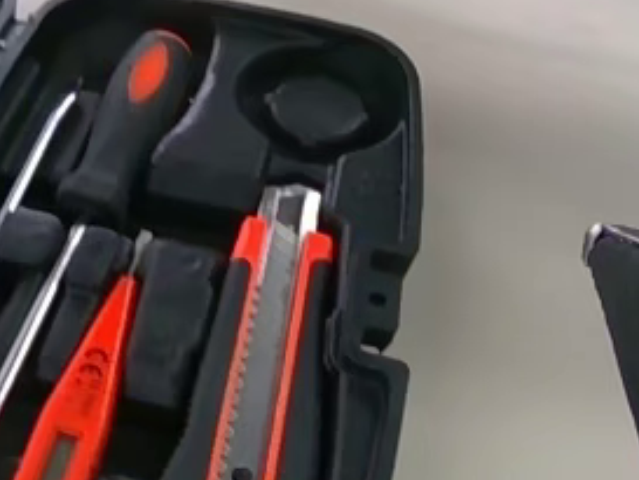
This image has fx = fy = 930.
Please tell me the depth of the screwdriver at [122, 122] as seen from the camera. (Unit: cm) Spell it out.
Twenty-nine centimetres
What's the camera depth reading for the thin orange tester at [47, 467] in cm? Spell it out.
Twenty-two centimetres
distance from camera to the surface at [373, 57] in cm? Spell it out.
Thirty-three centimetres
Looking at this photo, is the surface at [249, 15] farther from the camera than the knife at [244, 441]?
Yes
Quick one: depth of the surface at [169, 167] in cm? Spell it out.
Twenty-nine centimetres
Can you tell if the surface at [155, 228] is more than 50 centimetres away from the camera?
No
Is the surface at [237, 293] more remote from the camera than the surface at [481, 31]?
No
